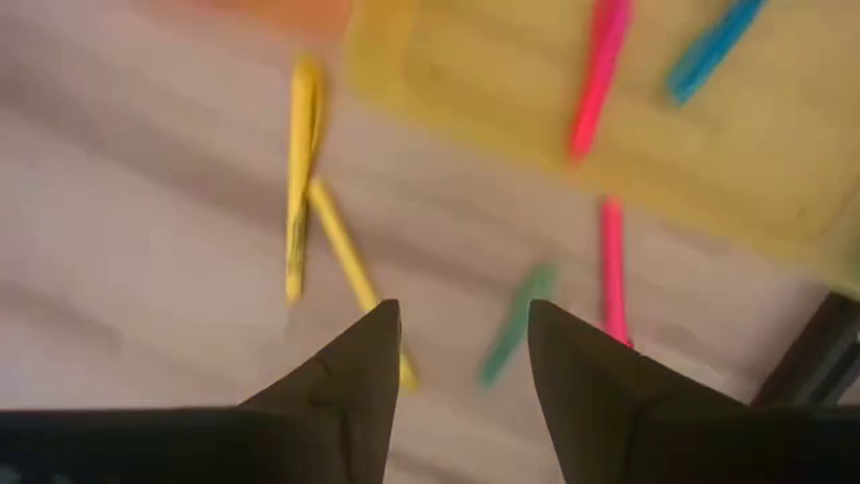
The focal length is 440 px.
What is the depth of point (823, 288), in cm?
22.8
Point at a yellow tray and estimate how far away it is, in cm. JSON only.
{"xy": [739, 162], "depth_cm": 21.8}
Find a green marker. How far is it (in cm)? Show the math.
Location: (535, 289)
Edges: (480, 381), (551, 265)
Span in pixels = √((551 - 480)² + (381 - 265)²) = 136 px
True span ≈ 8.4 cm
Distance = focal length × true span / span in pixels = 440 × 8.4 / 136 = 27.2 cm
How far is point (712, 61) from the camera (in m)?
0.200
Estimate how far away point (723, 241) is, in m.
0.228
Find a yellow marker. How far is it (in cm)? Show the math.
Location: (305, 109)
Edges: (297, 300), (308, 59)
Span in pixels = √((308 - 297)² + (300 - 59)²) = 241 px
True span ≈ 13.7 cm
Distance = focal length × true span / span in pixels = 440 × 13.7 / 241 = 25.0 cm
